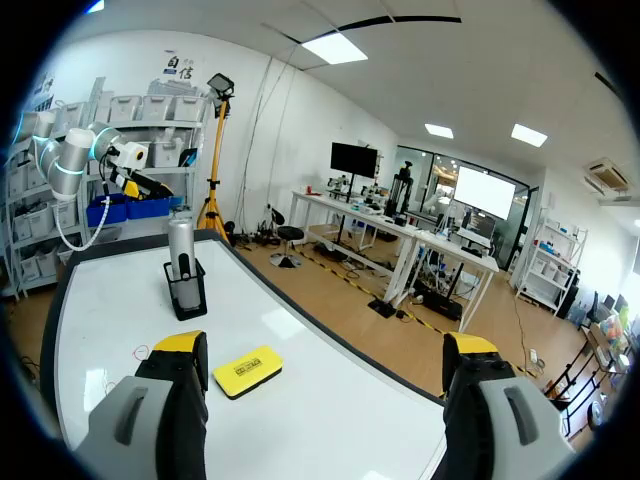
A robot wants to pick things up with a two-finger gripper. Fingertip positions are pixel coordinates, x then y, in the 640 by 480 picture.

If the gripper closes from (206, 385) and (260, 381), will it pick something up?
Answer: No

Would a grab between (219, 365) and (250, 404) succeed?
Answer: Yes

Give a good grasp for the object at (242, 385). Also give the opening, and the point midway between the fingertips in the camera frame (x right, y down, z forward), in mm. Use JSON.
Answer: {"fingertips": [[221, 363], [255, 401]], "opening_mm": 87, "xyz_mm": [-133, 208, 250]}

